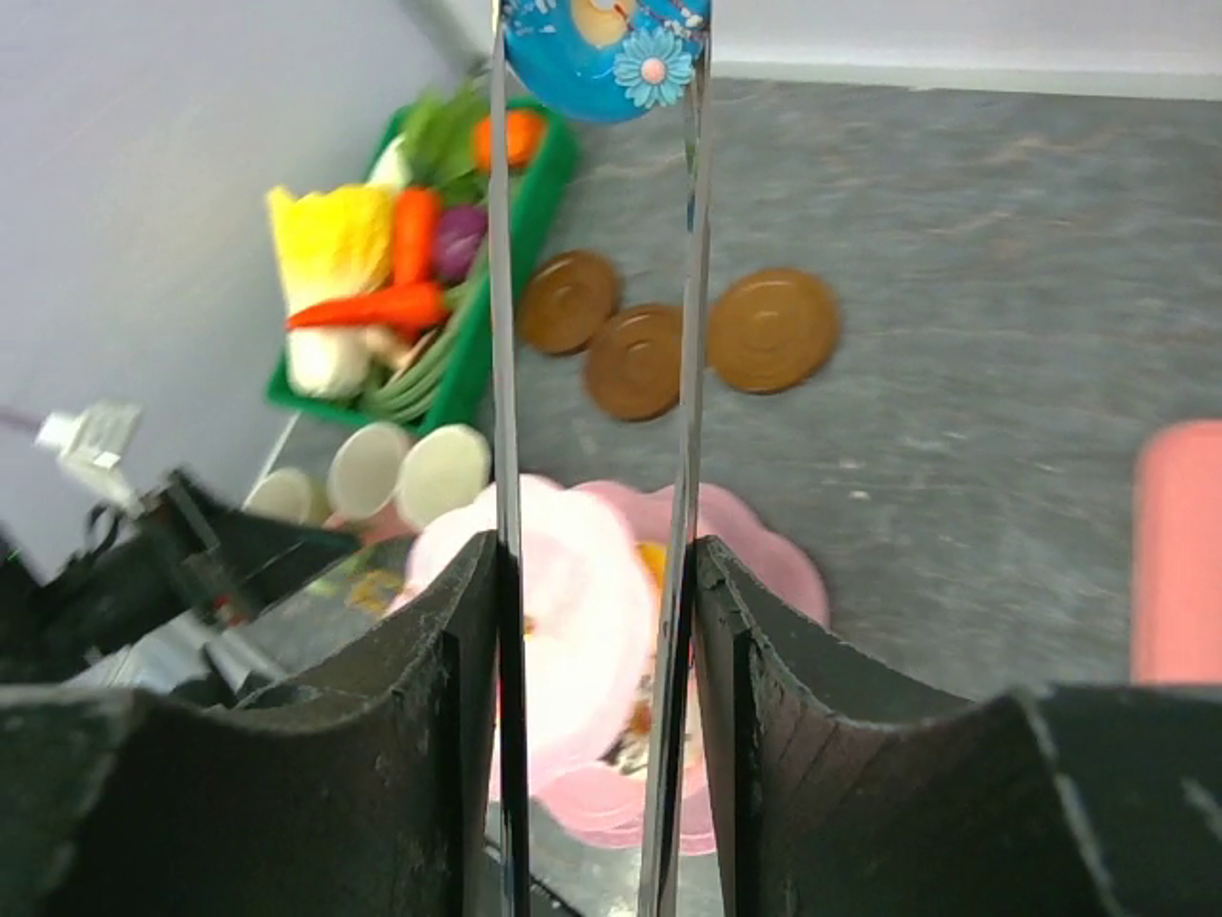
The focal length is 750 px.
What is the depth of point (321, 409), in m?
0.740
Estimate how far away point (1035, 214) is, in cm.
54.7
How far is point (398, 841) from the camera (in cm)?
6.2
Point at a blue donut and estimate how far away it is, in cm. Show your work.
Location: (604, 62)
Endpoints: (508, 62), (694, 62)
Size in the image = 694 - 508 = 186 px
True size ≈ 4.9 cm
Depth = focal length × true size / size in the image = 750 × 4.9 / 186 = 19.8 cm
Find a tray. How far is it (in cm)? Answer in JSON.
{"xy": [537, 201], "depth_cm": 72.9}
